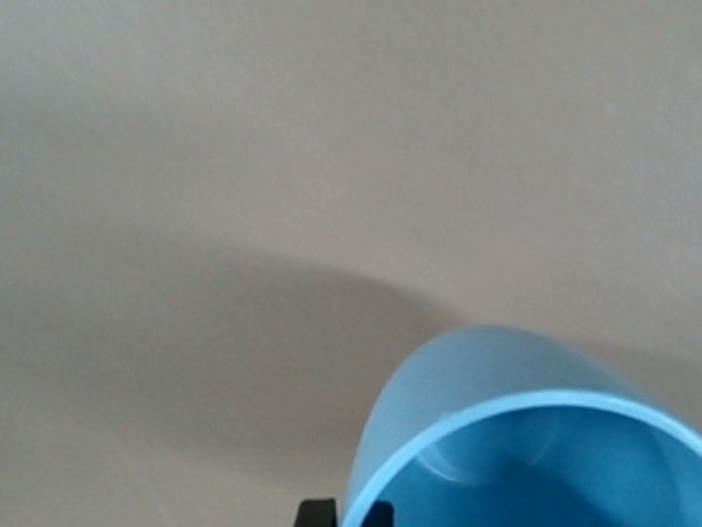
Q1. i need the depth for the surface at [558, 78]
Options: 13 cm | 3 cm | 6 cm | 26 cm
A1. 26 cm

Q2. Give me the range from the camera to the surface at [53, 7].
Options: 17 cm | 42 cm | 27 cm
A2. 27 cm

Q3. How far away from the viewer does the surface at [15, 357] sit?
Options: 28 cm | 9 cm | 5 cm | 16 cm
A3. 28 cm

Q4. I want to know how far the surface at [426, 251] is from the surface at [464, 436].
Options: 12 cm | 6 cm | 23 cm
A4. 6 cm

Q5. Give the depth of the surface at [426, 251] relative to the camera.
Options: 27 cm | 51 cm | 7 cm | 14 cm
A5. 27 cm

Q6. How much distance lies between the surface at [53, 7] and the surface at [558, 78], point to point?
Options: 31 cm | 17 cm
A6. 17 cm

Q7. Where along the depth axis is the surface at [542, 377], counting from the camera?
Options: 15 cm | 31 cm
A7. 15 cm

